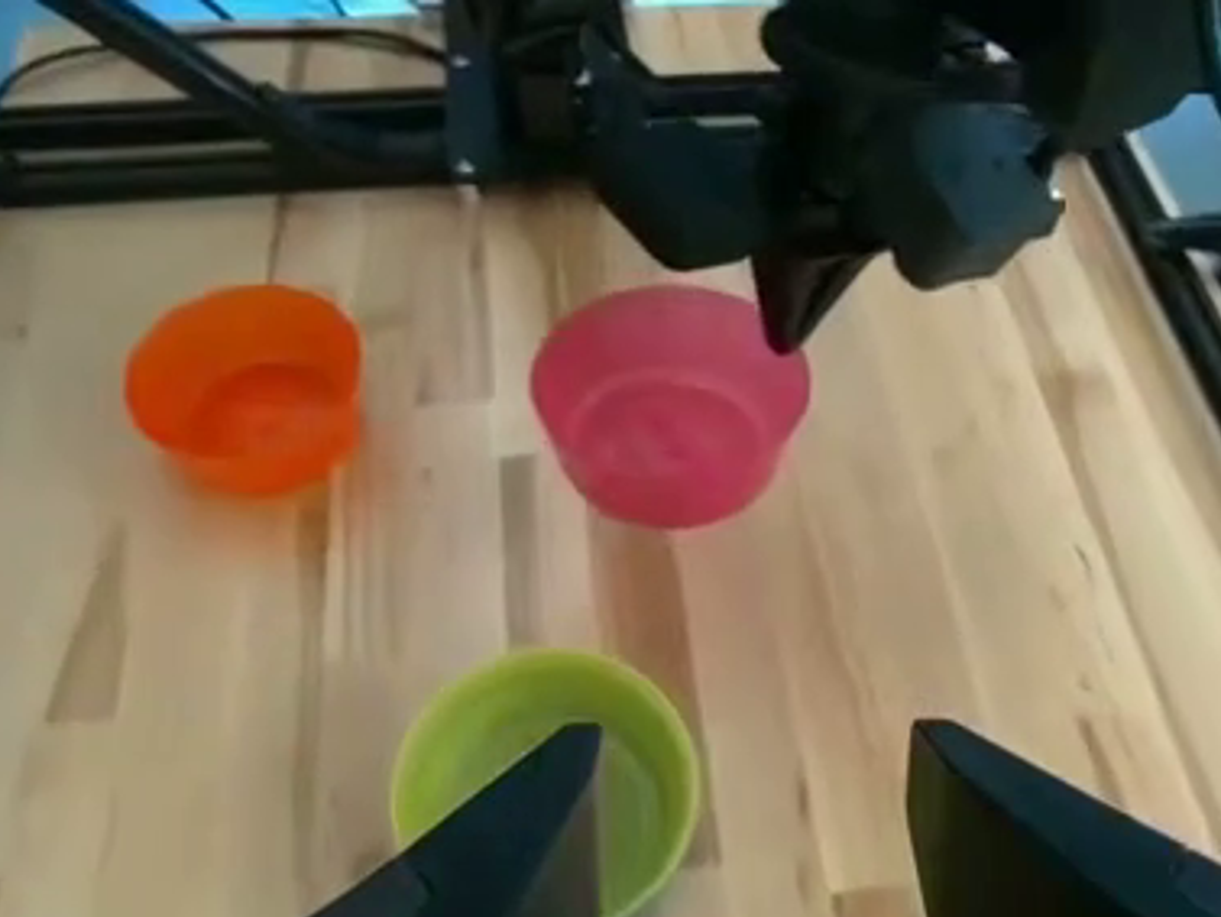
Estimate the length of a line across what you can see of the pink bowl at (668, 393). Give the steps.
Real size ≈ 11.2 cm
Edge pixels: (627, 294), (730, 514)
Size in the image = √((730 - 627)² + (514 - 294)²) = 243 px
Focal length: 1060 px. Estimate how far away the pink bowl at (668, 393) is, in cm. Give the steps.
Distance = focal length · real size / size in the image = 1060 · 11.2 / 243 = 48.9 cm
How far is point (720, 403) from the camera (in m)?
0.485
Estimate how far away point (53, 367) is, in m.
0.596
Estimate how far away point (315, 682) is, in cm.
50.2
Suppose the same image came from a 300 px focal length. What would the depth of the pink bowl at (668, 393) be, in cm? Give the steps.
Distance = focal length · real size / size in the image = 300 · 11.2 / 243 = 13.8 cm
